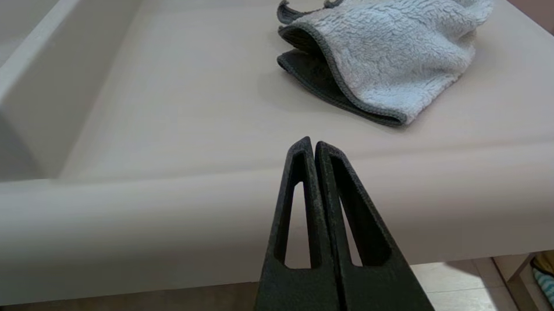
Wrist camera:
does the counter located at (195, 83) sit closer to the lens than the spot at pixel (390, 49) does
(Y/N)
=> N
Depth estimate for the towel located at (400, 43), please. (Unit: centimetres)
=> 23.9 cm
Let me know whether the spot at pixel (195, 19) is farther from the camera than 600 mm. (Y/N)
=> N
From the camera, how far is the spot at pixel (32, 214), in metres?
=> 0.206 m
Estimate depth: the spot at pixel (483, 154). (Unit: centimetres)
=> 21.1 cm
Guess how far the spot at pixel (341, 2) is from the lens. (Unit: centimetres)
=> 31.1 cm
